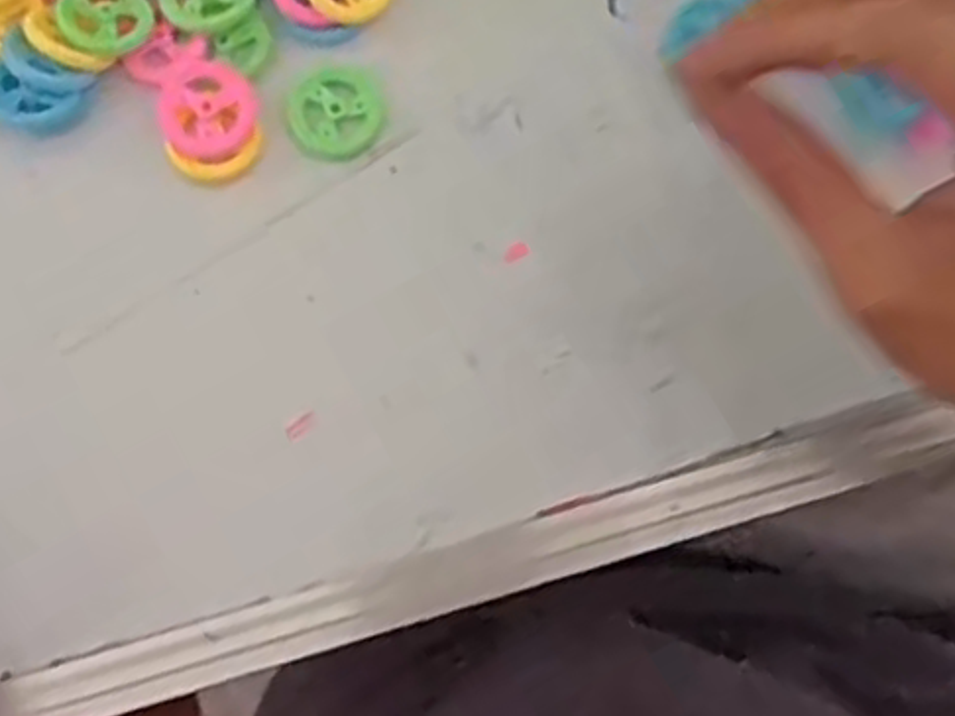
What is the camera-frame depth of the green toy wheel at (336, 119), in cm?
35.8
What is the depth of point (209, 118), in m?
0.349
